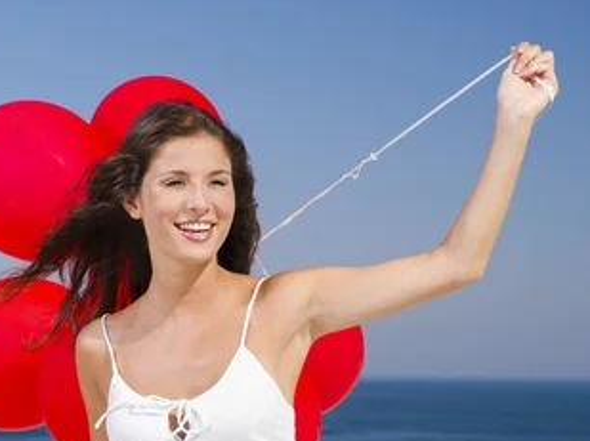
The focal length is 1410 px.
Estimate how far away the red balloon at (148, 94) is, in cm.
315.4
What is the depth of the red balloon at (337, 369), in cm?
320.3
